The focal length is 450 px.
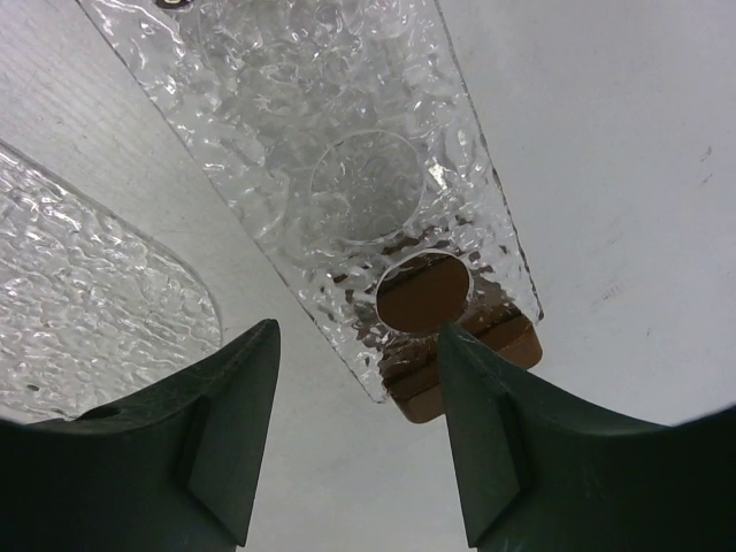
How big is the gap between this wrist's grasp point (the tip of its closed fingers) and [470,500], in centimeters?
6.3

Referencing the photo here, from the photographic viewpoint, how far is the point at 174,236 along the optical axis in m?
0.198

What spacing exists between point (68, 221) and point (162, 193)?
4.0cm

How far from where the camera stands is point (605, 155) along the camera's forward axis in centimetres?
22.2

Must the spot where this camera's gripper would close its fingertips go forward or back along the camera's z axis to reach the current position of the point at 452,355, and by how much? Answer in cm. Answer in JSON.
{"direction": "back", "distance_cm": 2.6}

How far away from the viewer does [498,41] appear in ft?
0.605

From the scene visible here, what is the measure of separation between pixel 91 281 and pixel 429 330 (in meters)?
0.150

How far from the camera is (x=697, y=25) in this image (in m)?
0.198

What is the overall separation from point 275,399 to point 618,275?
8.38 inches

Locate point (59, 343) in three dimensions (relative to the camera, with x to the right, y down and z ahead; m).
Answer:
(-0.145, 0.033, 0.212)

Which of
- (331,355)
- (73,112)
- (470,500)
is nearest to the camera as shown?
(470,500)

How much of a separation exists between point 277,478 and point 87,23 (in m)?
0.264

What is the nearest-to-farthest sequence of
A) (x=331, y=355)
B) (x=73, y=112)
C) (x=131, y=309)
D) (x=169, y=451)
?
(x=169, y=451)
(x=73, y=112)
(x=131, y=309)
(x=331, y=355)

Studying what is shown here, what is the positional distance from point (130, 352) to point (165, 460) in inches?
7.17

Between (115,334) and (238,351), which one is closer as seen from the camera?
(238,351)

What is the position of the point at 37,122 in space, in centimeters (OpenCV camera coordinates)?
(-12.1, -5.6, 16.5)

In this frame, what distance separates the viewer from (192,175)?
0.186 meters

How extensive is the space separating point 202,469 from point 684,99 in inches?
10.11

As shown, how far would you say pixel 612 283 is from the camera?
0.878ft

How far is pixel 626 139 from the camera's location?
0.722ft

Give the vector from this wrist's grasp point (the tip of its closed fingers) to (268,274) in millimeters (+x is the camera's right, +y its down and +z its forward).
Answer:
(-44, -19, 68)

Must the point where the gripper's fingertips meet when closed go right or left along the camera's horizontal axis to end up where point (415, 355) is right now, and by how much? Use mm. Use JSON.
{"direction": "right", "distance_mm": 22}

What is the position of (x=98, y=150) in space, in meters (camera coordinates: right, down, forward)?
(-0.104, -0.048, 0.174)

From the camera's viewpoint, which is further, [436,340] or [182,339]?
[182,339]

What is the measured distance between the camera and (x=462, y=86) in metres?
0.191

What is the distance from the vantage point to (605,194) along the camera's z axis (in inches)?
9.23

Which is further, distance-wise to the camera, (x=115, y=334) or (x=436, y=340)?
(x=115, y=334)
